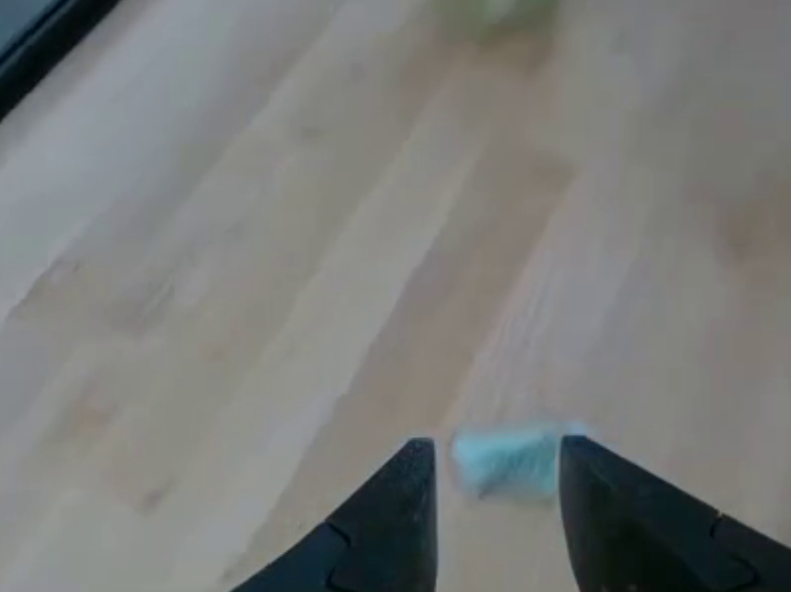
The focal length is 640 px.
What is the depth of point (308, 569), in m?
0.064
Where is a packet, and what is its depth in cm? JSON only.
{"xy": [502, 460], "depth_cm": 26.6}
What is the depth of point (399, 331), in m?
0.305
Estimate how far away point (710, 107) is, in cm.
34.1
